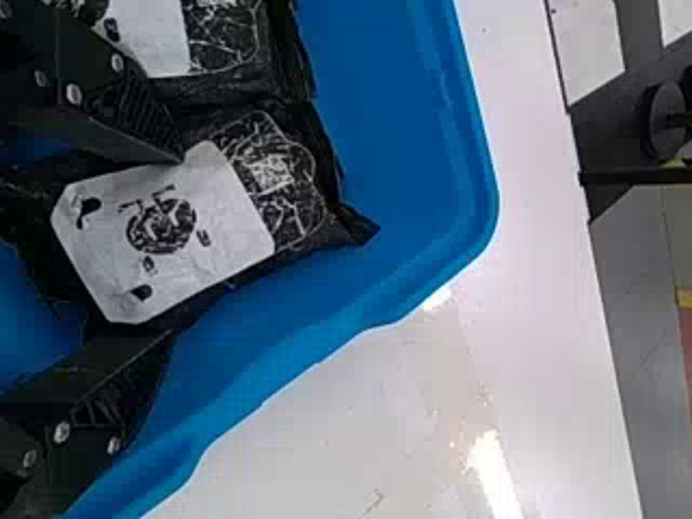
farther item, the blue tray near (386, 48) vs the white label near (161, 228):
The blue tray
the white label near (161, 228) width across:
61 mm
the white label near (161, 228) distance from the black packet near (269, 132):
55 mm
